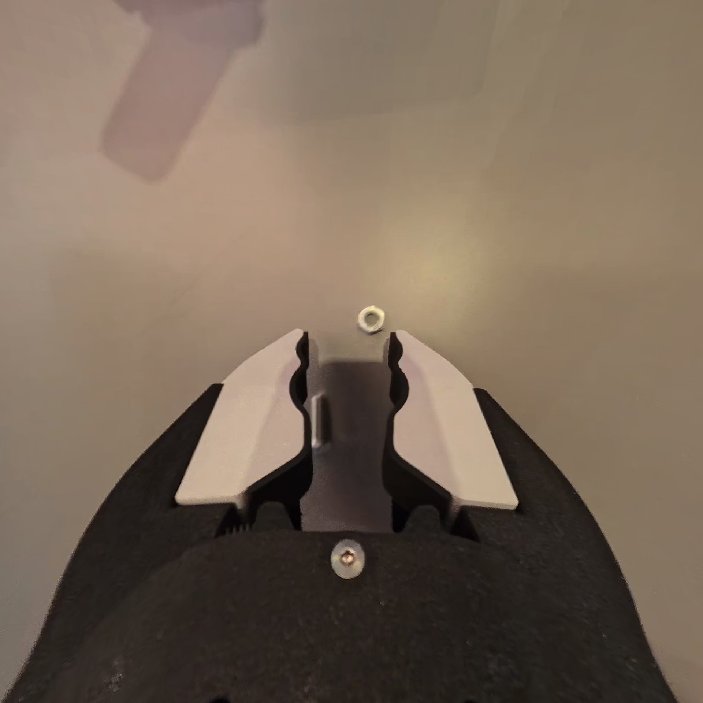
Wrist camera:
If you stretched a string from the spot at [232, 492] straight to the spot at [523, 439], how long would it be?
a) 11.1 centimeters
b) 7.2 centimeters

b

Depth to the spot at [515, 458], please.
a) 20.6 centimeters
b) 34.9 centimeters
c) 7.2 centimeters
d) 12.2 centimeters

c

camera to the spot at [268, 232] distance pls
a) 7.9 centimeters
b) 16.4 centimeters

b

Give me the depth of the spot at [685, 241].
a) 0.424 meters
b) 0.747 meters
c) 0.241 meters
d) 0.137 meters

d

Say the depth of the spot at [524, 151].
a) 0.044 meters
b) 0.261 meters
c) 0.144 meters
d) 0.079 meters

c

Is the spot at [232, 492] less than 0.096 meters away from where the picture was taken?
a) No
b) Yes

b

